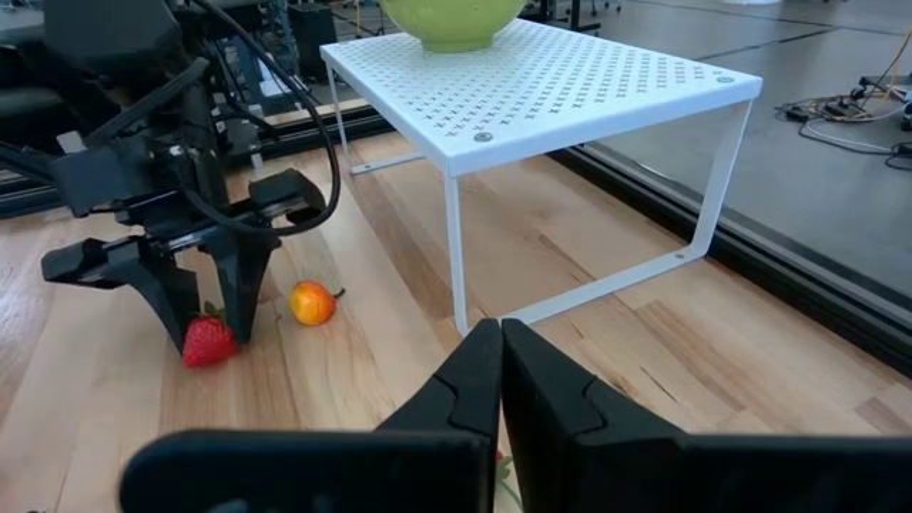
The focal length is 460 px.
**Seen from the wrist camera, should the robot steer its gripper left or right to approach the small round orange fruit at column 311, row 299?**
Left.

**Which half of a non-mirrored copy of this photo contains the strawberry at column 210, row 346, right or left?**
Left.

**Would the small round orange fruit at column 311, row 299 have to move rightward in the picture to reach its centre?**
Yes.

